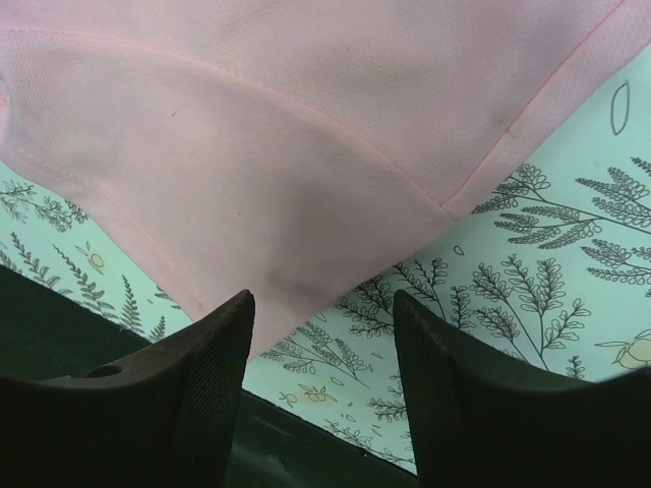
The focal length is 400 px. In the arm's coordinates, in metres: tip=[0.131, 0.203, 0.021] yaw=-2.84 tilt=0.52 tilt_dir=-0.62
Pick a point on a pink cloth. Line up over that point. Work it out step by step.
Pink cloth: pixel (275, 147)
Where the gripper would land: (332, 284)
Gap right in the image ≈ -0.021 m
Gap up in the image ≈ 0.053 m
Image right, in the arm's axes = (cos(yaw), sin(yaw)) = (cos(-2.84), sin(-2.84)) = (-0.955, -0.297)
Image up, in the arm's axes = (-sin(yaw), cos(yaw)) = (0.297, -0.955)
Move = gap right * image right + gap up * image up = -0.021 * (-0.955, -0.297) + 0.053 * (0.297, -0.955) = (0.036, -0.044) m
New position = tip + move = (0.131, 0.203) + (0.036, -0.044) = (0.167, 0.159) m
Length of the move = sqrt(0.036^2 + (-0.044)^2) = 0.057 m
Already lined up (within 0.02 m)? 0.057 >= 0.02, so no
